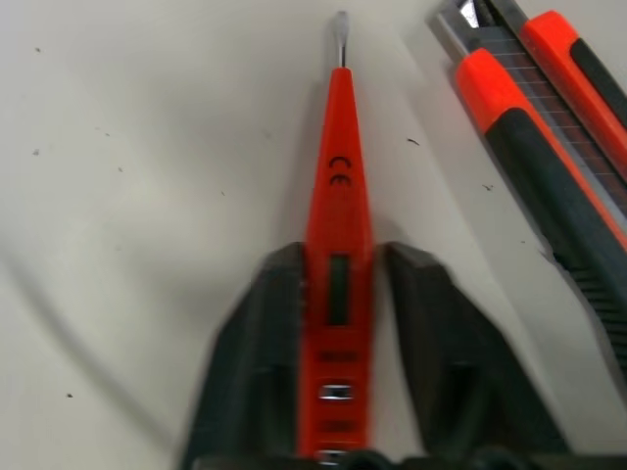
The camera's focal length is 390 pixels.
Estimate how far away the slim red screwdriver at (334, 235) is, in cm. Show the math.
True span ≈ 1.6 cm
Endpoints: (307, 234), (372, 237)
Span in pixels = √((372 − 307)² + (237 − 234)²) = 65 px
Depth = focal length × true span ÷ span in pixels = 390 × 1.6 ÷ 65 = 9.6 cm
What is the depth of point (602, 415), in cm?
8.9
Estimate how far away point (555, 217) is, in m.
0.091
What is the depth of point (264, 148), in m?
0.108
